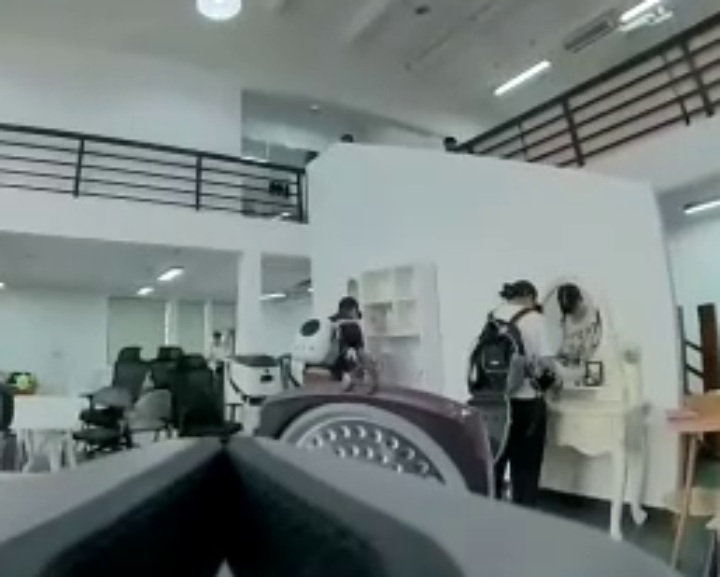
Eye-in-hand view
Taking depth into account, the point at (261, 29) and the point at (592, 275) are 19.2 feet apart.
The distance of the point at (135, 116) from the point at (317, 91) is about 10.0 feet.
Between the point at (289, 68) and the point at (135, 116), the more distant from the lens is the point at (289, 68).
The point at (536, 452) is at a depth of 9.1 feet.
Along the camera's viewing axis, the point at (317, 91) is 21.1 feet out.
In camera coordinates, the point at (592, 275) has a depth of 9.5 feet.
The estimated depth of the point at (74, 15) from the camera is 13.5 feet.
